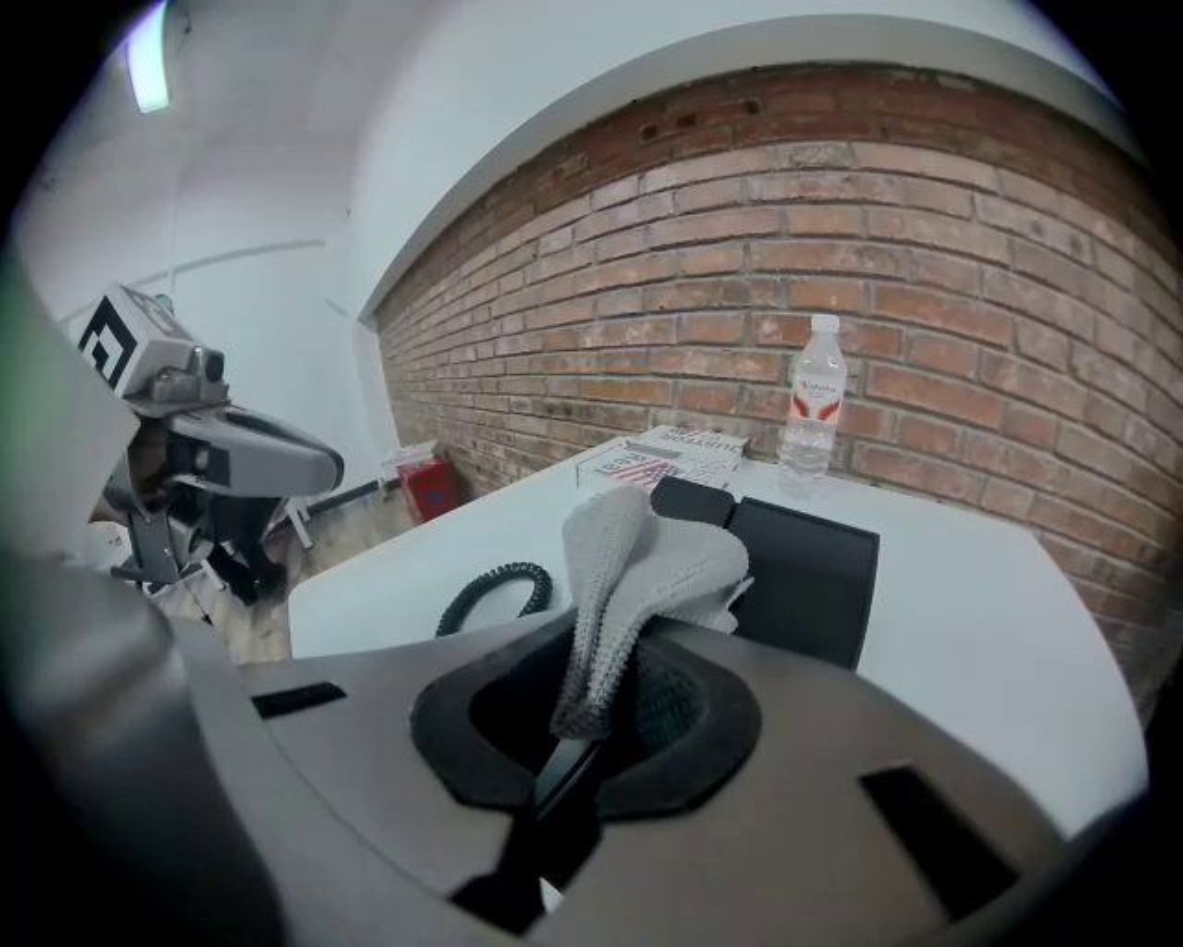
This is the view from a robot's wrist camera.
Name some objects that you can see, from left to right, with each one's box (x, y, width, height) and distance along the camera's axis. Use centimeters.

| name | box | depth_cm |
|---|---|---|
| red box | [397, 459, 63, 64] | 113.5 |
| black coiled cable | [436, 562, 117, 76] | 17.4 |
| white cardboard box | [577, 425, 170, 65] | 38.2 |
| clear plastic bottle | [778, 314, 69, 178] | 25.4 |

